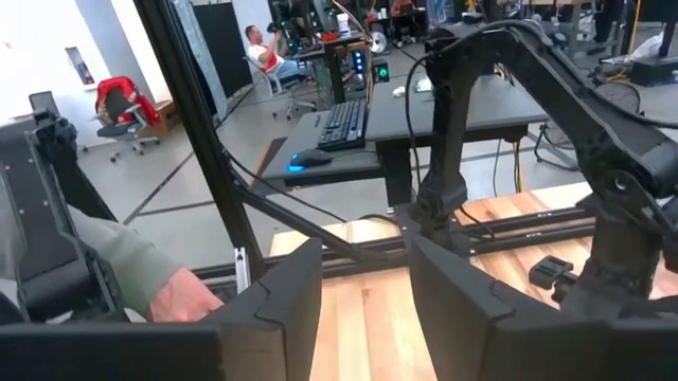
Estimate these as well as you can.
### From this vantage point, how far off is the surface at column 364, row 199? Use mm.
2588 millimetres

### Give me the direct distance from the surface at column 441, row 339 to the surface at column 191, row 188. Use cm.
353 centimetres

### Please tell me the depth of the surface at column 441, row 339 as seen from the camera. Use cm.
8 centimetres

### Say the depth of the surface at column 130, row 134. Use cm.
473 centimetres

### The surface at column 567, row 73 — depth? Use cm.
36 centimetres

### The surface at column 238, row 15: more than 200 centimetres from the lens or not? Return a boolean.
true

